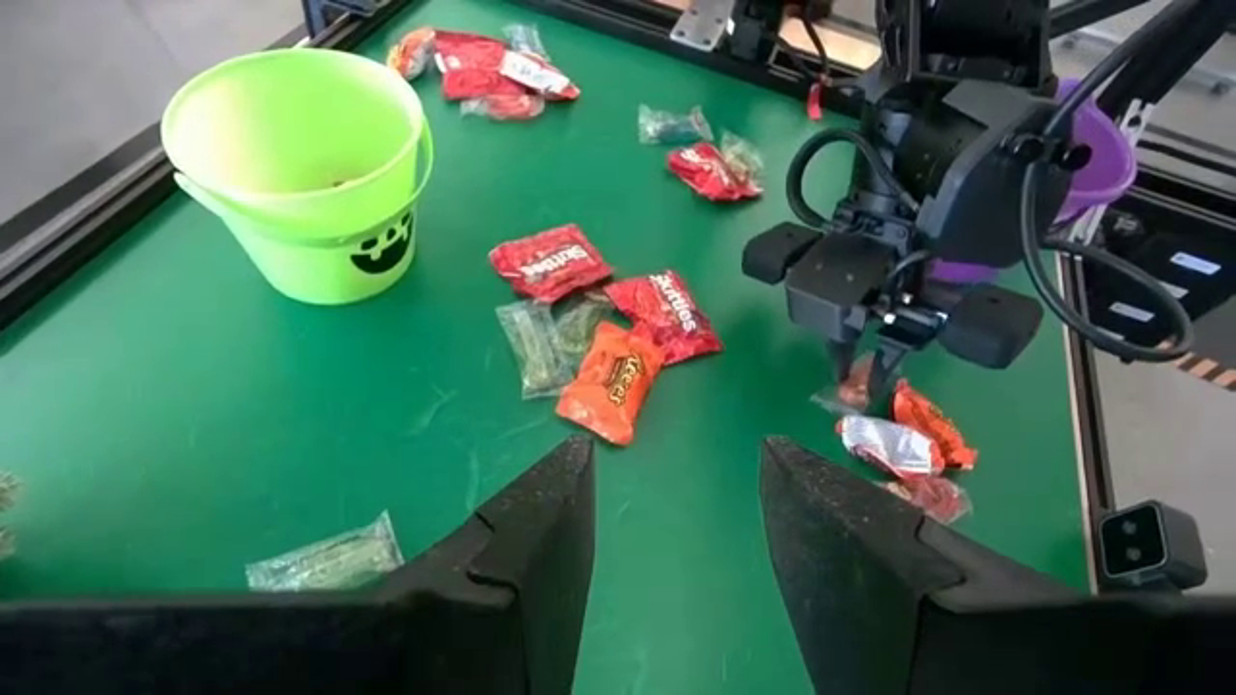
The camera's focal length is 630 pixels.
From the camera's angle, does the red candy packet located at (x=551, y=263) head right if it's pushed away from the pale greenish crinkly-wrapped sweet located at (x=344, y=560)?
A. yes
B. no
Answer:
A.
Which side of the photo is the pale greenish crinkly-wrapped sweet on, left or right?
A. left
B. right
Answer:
A.
